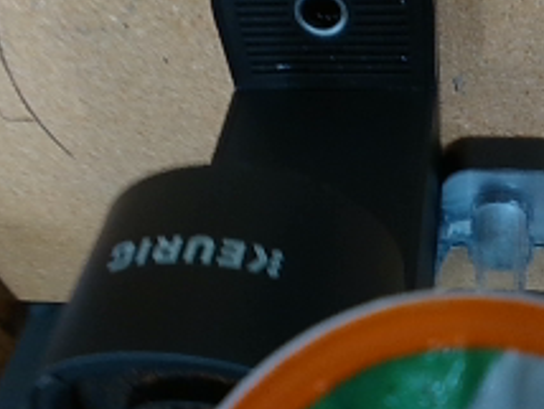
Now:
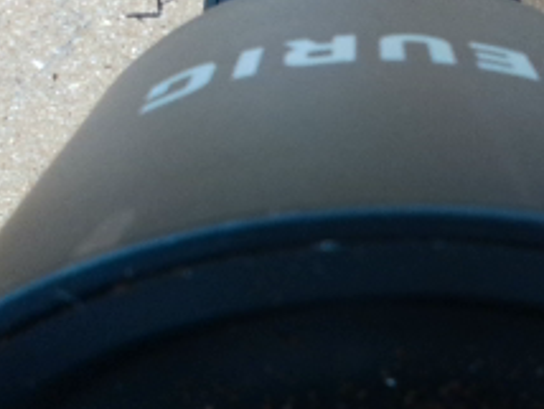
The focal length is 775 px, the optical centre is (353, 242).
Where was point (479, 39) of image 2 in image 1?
[228, 235]
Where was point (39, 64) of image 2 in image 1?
[114, 19]
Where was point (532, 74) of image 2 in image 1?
[239, 263]
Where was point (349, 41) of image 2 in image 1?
[178, 246]
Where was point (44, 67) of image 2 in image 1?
[118, 20]
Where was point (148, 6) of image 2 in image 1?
out of view
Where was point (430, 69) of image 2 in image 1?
[197, 270]
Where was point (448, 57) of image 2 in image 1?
[208, 258]
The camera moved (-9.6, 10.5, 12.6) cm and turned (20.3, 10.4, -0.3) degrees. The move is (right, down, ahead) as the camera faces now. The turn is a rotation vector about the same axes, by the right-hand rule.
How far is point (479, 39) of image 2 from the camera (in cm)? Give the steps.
In image 1: (228, 235)
Lens distortion: small
Corrected for the turn = (228, 235) rotated by (-20.3, -10.4, 0.3) degrees = (62, 527)
Disparity in y = 527 - 39 = 488 px
Pixels from centre = 527 - 242 = 285 px
Depth = (focal length * move down - pixels from centre * move ahead) / disparity = (775 * 10.5 - 285 * 12.6) / 488 = (8137.5 - 3591) / 488 = 4546.5 / 488 = 9.3 cm
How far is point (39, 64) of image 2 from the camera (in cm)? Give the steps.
In image 1: (114, 19)
Lens distortion: small
Corrected for the turn = (114, 19) rotated by (-20.3, -10.4, 0.3) degrees = (-39, 293)
Disparity in y = 293 - 64 = 229 px
Pixels from centre = 293 - 242 = 51 px
Depth = (focal length * move down - pixels from centre * move ahead) / disparity = (775 * 10.5 - 51 * 12.6) / 229 = (8137.5 - 642.6) / 229 = 7494.9 / 229 = 32.7 cm
